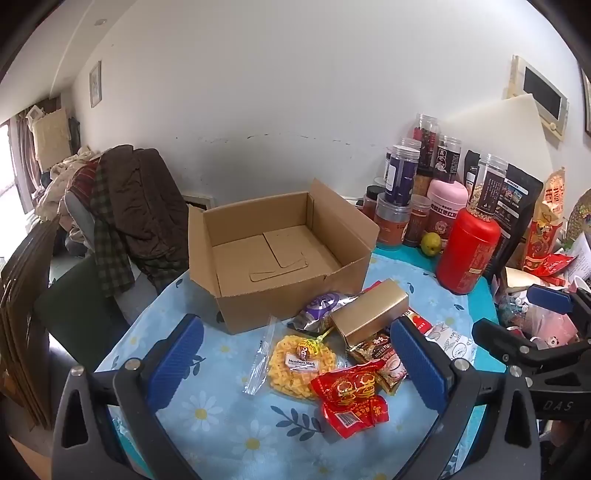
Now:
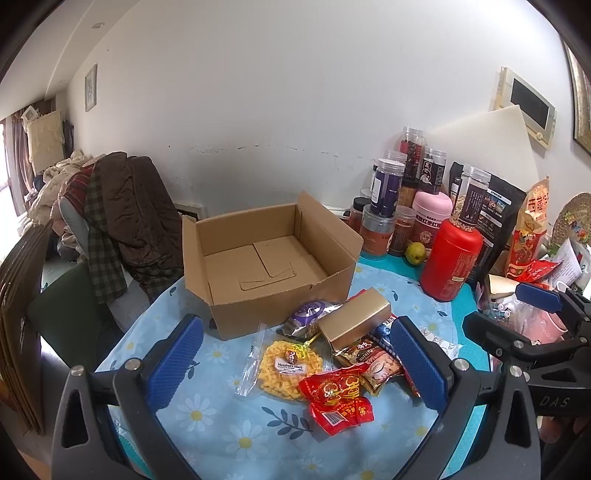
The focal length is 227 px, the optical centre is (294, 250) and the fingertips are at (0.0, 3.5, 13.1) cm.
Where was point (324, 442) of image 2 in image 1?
[336, 444]
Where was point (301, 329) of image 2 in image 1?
[314, 323]
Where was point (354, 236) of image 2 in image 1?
[369, 225]
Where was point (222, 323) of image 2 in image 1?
[230, 317]
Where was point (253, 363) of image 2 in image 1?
[262, 359]
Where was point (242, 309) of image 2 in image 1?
[252, 301]
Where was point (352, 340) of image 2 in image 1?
[367, 334]
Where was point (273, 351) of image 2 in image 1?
[283, 346]
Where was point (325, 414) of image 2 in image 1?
[339, 414]
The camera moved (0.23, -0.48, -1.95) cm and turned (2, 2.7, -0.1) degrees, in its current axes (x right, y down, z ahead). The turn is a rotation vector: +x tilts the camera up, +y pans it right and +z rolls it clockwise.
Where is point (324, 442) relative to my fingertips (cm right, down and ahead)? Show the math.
In image 1: (336, 444)
Lens distortion: large, but it has little effect on this depth
Without the rotation = (336, 444) rotated by (-2, -2.7, 0.1) degrees = (326, 457)
Parallax in y = 457 - 442 = 15 px
Pixels from centre = 457 - 250 = 207 px
Depth = (focal length * move down - pixels from centre * move ahead) / parallax = (227 * (-0.48) - 207 * (-1.95)) / 15 = (-108.96 - (-403.65)) / 15 = 294.69 / 15 = 19.6 cm
Right of the camera ~ 3.5 cm
Down from the camera ~ 22.9 cm
From the fingertips = (right, down, depth) - fingertips = (3.5, 22.9, 19.6) - (0.0, 3.5, 13.1) = (3.5, 19.4, 6.5) cm
Between the fingers? no
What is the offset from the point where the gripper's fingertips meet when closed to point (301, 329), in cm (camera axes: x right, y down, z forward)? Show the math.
In image 1: (314, 323)
Lens distortion: small
Without the rotation = (314, 323) rotated by (-2, -2.7, 0.1) degrees = (303, 332)
Parallax in y = 332 - 329 = 3 px, too small to triangulate
Estimated depth ~ 29.7 cm
Right of the camera ~ 1.0 cm
Down from the camera ~ 10.9 cm
From the fingertips = (right, down, depth) - fingertips = (1.0, 10.9, 29.7) - (0.0, 3.5, 13.1) = (1.0, 7.4, 16.6) cm
Between the fingers? no
